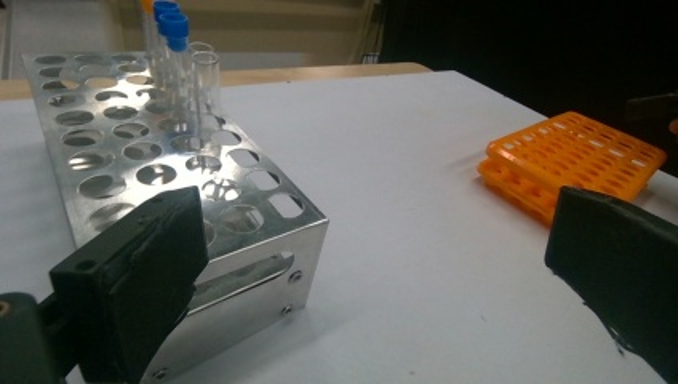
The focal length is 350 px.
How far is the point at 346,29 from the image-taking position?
6.031 ft

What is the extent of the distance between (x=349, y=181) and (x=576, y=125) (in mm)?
326

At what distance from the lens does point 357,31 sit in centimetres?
187.4

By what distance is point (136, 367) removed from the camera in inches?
2.42

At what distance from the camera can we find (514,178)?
349 millimetres

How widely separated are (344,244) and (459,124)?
31.9cm

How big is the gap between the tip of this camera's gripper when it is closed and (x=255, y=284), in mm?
87

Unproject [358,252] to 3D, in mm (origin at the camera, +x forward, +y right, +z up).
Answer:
(262, 15, -45)

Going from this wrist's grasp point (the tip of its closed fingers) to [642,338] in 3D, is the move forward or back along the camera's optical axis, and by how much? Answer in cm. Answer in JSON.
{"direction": "back", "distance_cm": 4.3}

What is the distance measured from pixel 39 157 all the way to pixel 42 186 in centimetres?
3.9

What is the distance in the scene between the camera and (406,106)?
51.7 centimetres

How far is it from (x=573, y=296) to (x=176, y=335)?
282 mm

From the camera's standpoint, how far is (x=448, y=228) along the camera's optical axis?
1.010 ft

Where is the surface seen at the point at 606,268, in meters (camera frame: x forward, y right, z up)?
(0.075, 0.059, -0.017)

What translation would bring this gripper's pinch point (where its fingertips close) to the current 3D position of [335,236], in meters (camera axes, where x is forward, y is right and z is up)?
(0.159, -0.013, -0.032)

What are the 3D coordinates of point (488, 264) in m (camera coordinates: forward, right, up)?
(0.280, 0.121, -0.059)

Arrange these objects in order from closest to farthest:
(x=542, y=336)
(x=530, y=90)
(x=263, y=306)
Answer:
1. (x=263, y=306)
2. (x=542, y=336)
3. (x=530, y=90)

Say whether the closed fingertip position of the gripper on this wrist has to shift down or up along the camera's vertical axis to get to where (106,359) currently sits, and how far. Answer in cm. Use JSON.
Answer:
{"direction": "down", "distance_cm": 2.6}

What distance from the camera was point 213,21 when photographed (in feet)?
4.831

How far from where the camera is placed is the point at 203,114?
23.2cm

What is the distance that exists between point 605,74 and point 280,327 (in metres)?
1.191

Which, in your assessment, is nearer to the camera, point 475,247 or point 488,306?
point 488,306

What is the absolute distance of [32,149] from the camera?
0.282 m

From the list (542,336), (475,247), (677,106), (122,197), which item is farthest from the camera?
(677,106)

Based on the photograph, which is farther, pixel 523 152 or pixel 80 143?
pixel 523 152

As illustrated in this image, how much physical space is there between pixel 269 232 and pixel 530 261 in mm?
239

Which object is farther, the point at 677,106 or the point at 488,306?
the point at 677,106
